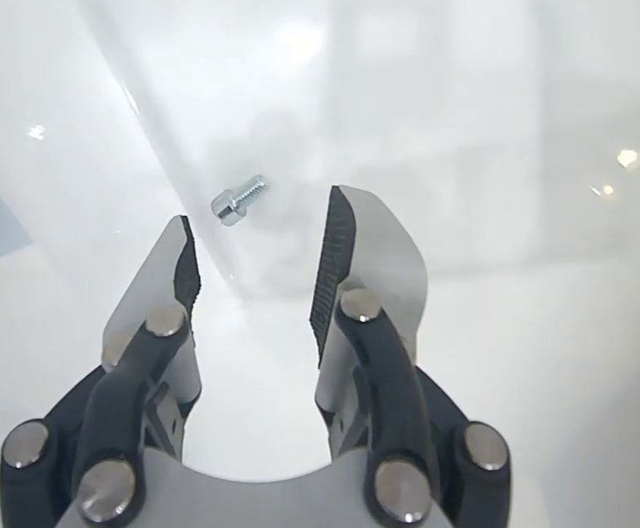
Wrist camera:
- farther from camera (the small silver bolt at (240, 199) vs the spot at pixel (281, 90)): the small silver bolt at (240, 199)
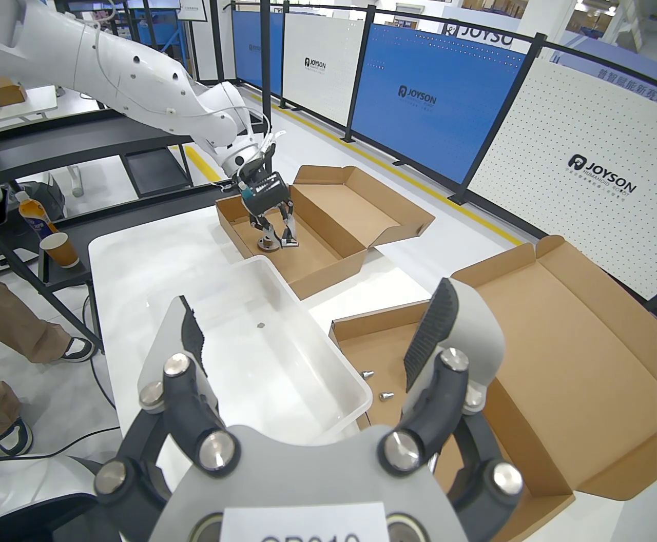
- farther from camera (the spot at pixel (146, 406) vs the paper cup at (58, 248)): the paper cup at (58, 248)
